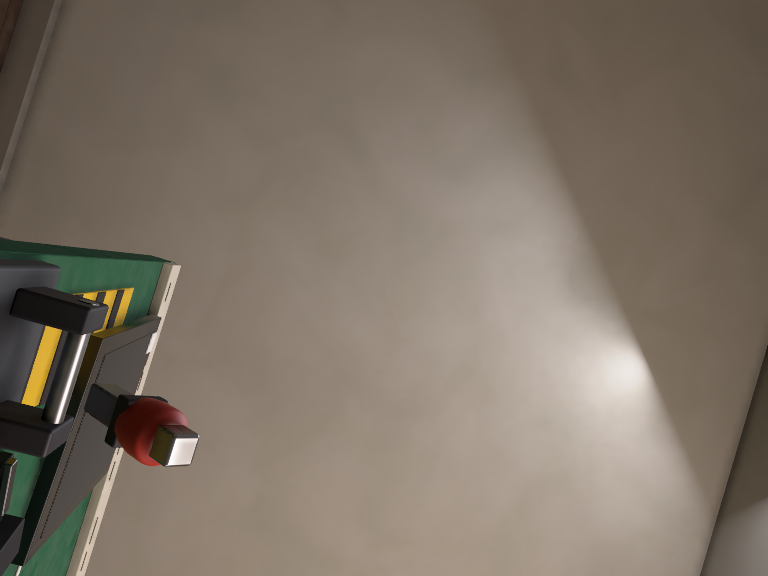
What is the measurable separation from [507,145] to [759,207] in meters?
0.938

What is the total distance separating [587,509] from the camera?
82.65 inches

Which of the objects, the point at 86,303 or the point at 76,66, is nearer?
the point at 86,303

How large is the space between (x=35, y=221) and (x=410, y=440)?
131.0 centimetres

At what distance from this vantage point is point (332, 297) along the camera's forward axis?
76.65 inches

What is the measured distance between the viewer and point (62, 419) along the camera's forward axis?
48.6 cm

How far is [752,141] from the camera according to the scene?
215.4 cm

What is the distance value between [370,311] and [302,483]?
22.85 inches

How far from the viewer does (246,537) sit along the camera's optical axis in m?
1.927

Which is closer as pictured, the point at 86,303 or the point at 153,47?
the point at 86,303

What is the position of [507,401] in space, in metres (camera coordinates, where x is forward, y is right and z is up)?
(2.045, 0.407, -0.374)

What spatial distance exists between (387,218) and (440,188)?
198 mm

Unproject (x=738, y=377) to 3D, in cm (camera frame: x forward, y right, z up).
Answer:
(217.2, 124.1, -31.3)

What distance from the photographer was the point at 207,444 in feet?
6.238

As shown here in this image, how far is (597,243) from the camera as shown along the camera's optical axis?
2077mm

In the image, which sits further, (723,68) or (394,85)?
(723,68)

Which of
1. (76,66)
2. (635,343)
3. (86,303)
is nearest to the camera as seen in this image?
(86,303)

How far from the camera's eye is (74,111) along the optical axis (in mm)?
1816

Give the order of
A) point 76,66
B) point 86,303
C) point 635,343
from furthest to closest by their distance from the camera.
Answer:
point 635,343 → point 76,66 → point 86,303

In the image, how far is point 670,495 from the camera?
2.145 meters

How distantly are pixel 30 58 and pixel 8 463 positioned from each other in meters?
1.580

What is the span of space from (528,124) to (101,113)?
4.330 feet

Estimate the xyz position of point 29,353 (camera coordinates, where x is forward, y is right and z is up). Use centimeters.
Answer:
(52.3, -29.9, -5.5)
